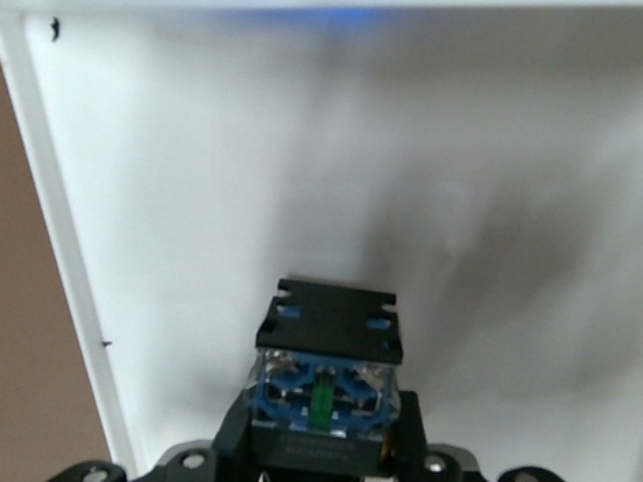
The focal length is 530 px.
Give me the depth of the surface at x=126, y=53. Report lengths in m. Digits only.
0.129
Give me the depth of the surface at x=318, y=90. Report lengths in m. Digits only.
0.130
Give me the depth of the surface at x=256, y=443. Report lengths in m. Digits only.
0.132
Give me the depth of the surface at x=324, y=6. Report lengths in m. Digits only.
0.101
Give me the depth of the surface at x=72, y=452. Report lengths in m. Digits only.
0.481
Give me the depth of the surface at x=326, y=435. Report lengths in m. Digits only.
0.129
